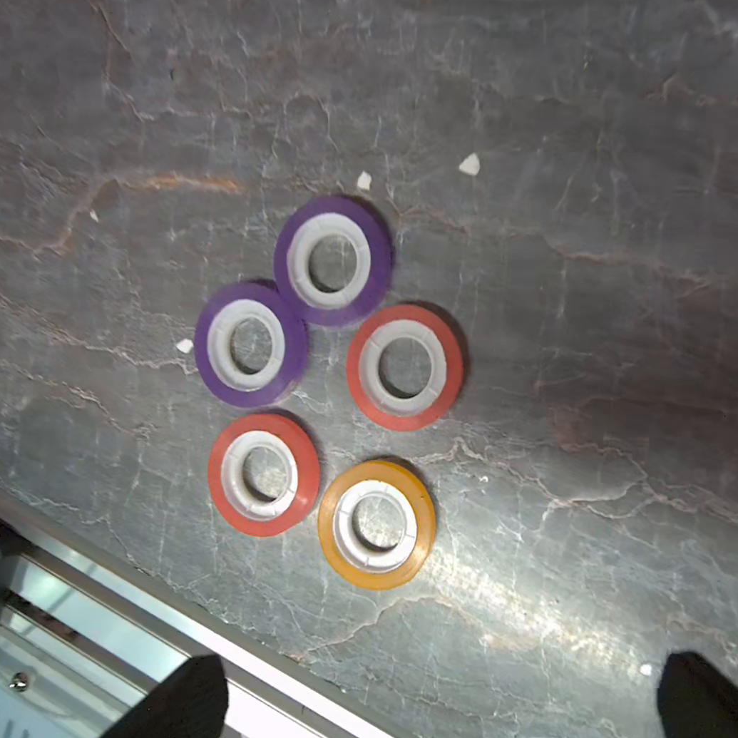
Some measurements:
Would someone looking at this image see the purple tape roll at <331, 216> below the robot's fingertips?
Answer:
no
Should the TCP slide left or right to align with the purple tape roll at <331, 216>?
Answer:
left
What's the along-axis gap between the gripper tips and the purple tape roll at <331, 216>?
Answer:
~0.166 meters
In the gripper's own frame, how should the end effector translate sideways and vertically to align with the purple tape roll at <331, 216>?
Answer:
left: 0.048 meters / up: 0.064 meters
